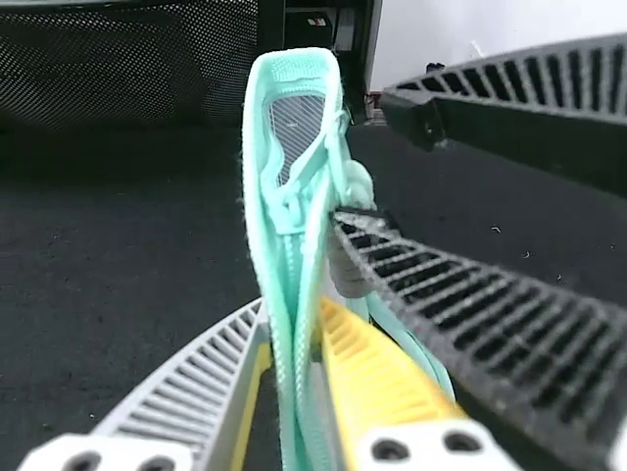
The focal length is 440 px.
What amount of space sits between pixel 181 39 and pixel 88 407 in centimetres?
36.7

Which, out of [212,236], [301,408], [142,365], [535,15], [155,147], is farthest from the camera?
[535,15]

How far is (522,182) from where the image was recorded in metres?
0.460

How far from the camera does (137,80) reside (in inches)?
19.89

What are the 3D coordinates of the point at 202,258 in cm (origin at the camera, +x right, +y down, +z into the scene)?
(-8.3, 2.3, 36.5)

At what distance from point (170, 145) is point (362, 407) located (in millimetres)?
424

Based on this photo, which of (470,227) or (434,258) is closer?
(434,258)

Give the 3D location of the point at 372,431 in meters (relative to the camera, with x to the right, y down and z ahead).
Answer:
(0.012, 0.035, 0.078)

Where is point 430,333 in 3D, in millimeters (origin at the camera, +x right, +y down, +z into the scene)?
(23, 18, 80)

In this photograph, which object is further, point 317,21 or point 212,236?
point 317,21

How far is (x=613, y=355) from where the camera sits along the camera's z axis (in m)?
0.065

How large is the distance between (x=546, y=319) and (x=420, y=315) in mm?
20

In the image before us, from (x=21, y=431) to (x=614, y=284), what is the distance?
1.476ft

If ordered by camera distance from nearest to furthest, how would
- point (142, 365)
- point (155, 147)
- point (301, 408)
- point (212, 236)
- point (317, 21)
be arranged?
point (301, 408), point (142, 365), point (212, 236), point (155, 147), point (317, 21)

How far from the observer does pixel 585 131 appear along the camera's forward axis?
0.084m

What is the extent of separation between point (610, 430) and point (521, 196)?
0.427 meters

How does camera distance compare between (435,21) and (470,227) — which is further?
(435,21)

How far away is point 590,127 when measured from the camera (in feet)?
0.271

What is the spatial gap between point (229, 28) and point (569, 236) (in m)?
0.396

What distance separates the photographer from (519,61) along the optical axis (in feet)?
0.322

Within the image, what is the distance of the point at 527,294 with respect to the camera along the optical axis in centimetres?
7.4

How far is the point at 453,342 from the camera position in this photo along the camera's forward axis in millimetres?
76

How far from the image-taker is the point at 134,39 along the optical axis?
463 mm
